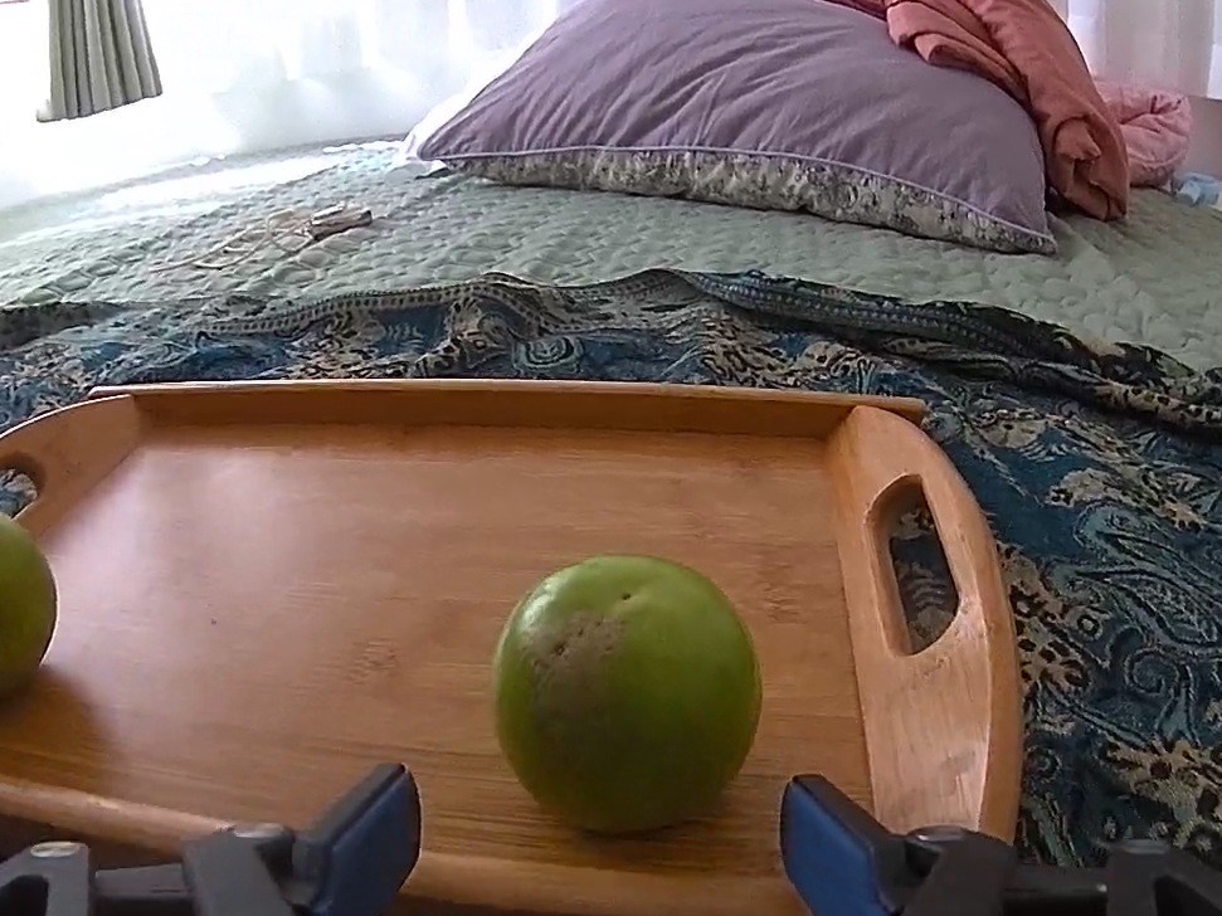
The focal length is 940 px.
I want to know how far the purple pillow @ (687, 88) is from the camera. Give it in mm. 853 millimetres, roughly.
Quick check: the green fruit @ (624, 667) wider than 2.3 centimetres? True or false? True
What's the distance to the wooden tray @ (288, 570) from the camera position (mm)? Estimated at 295 millimetres.
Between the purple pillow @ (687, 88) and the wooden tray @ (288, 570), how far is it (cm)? About 75.6 centimetres apart.
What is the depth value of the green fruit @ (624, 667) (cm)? Roughly 17.7 centimetres.
